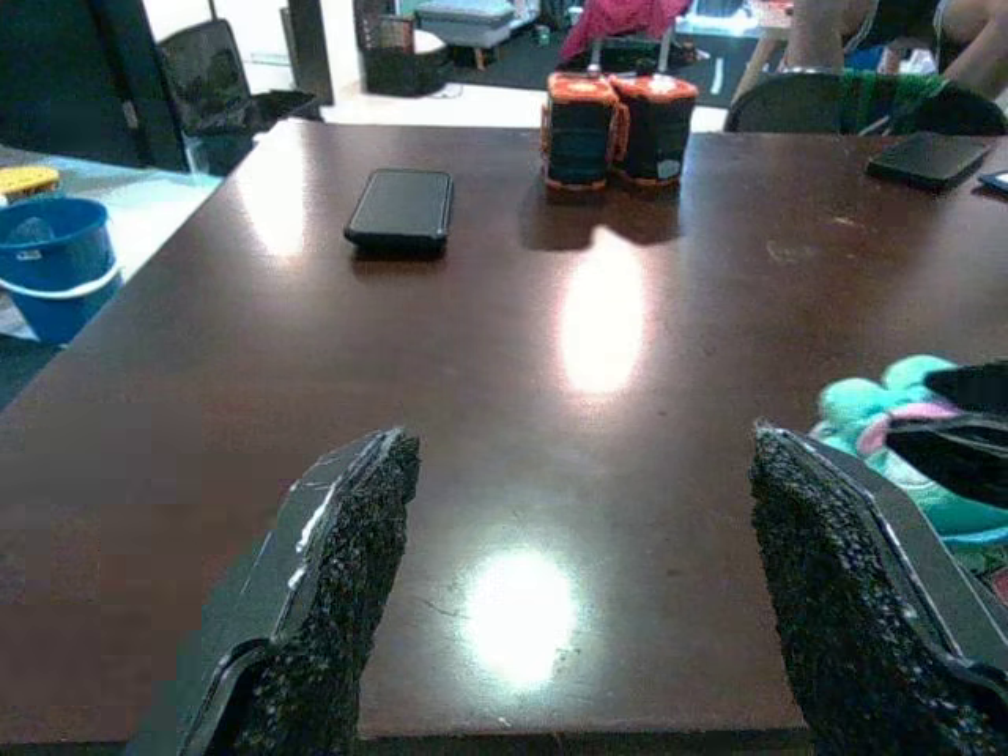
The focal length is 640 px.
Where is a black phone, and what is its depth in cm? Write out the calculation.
Location: (400, 216)
Opposite edges: (357, 208), (449, 216)
Apparent size = sqrt((449 - 357)^2 + (216 - 208)^2) = 92 px
Real size ≈ 7.2 cm
Distance = focal length * real size / apparent size = 640 * 7.2 / 92 = 50.1 cm
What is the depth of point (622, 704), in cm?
20.3
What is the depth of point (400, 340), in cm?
37.4
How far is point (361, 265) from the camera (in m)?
0.450
